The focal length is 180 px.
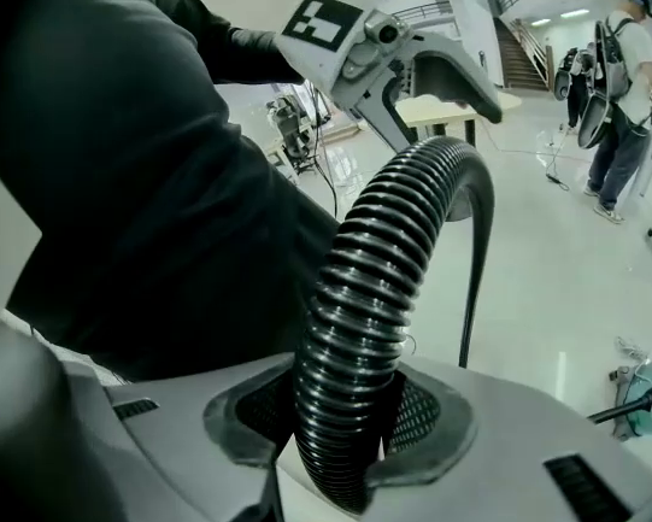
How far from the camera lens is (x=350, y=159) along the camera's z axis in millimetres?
2755

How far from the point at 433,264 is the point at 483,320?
17.00 inches

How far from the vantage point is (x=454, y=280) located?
2.876 feet

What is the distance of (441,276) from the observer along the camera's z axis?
0.929 meters

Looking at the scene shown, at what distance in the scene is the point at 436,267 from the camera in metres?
0.978

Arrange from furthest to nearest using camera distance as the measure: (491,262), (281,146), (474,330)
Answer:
1. (281,146)
2. (491,262)
3. (474,330)

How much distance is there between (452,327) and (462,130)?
2969mm

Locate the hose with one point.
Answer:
[362, 308]

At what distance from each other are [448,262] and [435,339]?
0.477 m

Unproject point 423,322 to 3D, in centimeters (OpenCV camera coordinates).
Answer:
(49.3, 31.5, 82.8)

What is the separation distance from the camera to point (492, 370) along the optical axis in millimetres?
537

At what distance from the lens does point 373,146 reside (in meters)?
2.765

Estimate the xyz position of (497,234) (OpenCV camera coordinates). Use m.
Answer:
(1.099, -0.174, 0.894)

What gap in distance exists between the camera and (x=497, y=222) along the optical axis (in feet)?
3.075

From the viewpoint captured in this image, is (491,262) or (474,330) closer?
(474,330)

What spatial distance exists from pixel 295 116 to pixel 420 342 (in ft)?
10.543

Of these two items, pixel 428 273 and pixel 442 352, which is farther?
pixel 428 273

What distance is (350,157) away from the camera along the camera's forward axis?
2.835 meters
